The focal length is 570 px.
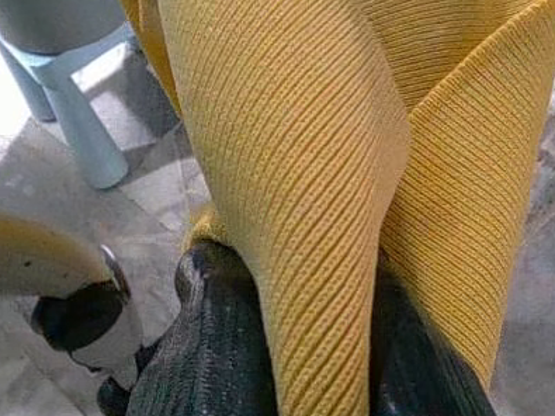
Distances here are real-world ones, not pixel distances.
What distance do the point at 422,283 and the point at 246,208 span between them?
3.5cm

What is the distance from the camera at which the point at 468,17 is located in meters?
0.113

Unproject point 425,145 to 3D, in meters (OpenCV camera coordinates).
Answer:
(0.024, -0.010, 0.093)

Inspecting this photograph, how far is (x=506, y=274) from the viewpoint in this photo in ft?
0.313

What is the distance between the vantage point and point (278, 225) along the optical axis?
0.204 ft

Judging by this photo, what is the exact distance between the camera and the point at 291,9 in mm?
71

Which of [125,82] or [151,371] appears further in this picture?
[125,82]

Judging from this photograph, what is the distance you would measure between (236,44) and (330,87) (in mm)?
13

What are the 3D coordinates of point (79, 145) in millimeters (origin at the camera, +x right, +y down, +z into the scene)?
(-344, -107, 994)

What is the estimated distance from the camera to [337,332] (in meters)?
0.057

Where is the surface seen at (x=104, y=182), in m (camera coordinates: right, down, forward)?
(-0.317, -0.047, 1.048)

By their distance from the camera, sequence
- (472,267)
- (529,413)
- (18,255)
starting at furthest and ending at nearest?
1. (529,413)
2. (18,255)
3. (472,267)

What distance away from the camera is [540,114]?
0.106 m

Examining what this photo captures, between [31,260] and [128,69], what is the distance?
2.810ft

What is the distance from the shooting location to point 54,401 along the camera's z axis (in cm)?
88.4

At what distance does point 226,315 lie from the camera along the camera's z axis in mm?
63

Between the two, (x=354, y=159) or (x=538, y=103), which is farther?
(x=538, y=103)

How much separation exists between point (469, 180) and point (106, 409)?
0.860m

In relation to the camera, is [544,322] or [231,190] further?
[544,322]

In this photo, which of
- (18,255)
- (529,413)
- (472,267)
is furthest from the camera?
(529,413)

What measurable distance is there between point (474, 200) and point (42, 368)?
95.8cm

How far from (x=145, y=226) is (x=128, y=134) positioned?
22.3 centimetres

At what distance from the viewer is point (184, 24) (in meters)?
0.077
